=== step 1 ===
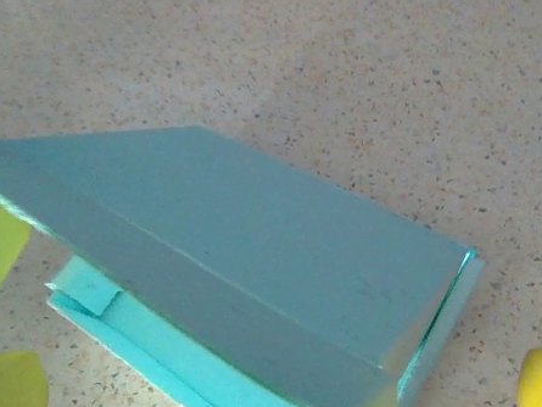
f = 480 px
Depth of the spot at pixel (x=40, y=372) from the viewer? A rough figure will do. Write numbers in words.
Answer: ten centimetres
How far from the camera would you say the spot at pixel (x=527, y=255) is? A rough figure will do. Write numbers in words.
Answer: twenty-two centimetres
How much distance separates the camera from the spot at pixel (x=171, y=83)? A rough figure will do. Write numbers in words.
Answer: thirty-two centimetres
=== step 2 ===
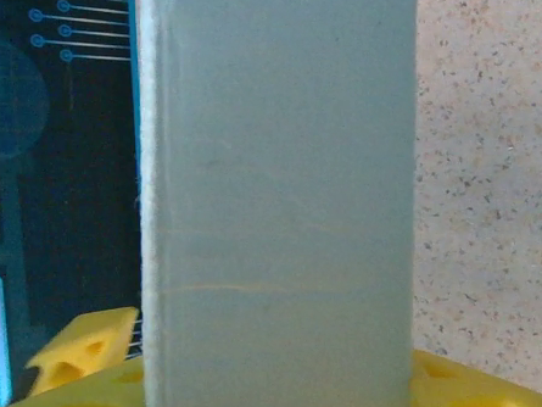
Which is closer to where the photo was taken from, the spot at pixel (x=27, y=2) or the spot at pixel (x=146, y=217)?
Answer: the spot at pixel (x=146, y=217)
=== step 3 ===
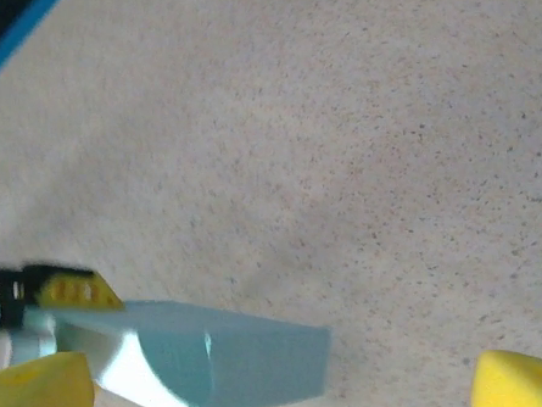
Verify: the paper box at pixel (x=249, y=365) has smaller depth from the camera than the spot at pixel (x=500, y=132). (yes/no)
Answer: yes
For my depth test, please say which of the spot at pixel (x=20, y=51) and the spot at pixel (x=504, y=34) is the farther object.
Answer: the spot at pixel (x=20, y=51)
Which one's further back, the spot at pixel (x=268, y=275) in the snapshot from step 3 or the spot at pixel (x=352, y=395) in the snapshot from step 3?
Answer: the spot at pixel (x=268, y=275) in the snapshot from step 3
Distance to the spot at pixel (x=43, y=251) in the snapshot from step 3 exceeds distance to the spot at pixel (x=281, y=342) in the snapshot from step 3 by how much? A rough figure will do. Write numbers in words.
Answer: twenty-four centimetres
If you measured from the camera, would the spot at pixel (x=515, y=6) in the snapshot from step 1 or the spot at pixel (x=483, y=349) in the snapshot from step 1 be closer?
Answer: the spot at pixel (x=483, y=349) in the snapshot from step 1
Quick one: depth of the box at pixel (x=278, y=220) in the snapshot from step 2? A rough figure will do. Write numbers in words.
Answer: seven centimetres
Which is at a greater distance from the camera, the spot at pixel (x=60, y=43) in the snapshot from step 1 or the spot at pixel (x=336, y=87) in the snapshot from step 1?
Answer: the spot at pixel (x=60, y=43) in the snapshot from step 1
